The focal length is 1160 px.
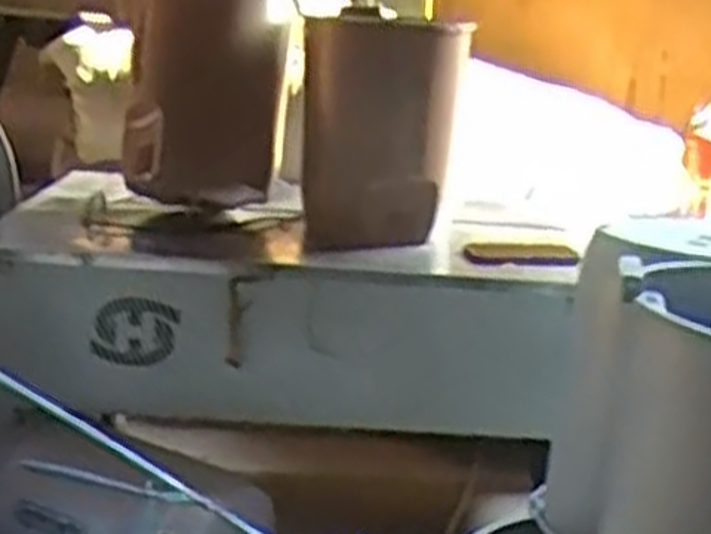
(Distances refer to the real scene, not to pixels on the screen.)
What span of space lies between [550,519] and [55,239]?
3.353 ft

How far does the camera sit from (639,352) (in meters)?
0.922

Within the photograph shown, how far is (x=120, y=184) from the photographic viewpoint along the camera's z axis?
189.5cm

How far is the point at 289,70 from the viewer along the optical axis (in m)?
1.823

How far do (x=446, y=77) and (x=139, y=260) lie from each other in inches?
20.56

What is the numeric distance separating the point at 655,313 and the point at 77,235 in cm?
118.0

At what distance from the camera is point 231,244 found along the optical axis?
1.794 m

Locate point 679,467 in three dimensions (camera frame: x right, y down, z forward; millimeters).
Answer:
(253, 157, 889)

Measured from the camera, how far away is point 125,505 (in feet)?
5.387

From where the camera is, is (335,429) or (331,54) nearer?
(331,54)

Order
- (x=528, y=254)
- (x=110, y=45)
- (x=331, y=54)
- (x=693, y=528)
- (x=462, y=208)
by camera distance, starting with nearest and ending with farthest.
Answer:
(x=693, y=528) < (x=331, y=54) < (x=528, y=254) < (x=462, y=208) < (x=110, y=45)

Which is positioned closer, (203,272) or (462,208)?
(203,272)

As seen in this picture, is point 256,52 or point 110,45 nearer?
point 256,52

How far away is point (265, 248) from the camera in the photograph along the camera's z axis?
173.1 cm

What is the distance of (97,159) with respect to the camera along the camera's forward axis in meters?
2.319

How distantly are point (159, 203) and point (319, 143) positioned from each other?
373 millimetres

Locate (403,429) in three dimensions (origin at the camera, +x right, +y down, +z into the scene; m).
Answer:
(0.082, 0.276, 1.956)

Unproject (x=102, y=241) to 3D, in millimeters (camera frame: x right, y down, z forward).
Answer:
(-396, -40, 1840)

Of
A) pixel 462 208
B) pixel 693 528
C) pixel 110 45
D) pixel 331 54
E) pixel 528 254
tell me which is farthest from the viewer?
pixel 110 45

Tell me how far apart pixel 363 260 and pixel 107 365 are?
40.2 cm

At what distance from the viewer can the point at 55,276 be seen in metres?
1.681

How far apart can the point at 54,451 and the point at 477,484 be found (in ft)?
2.370

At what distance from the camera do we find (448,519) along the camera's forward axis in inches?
80.05
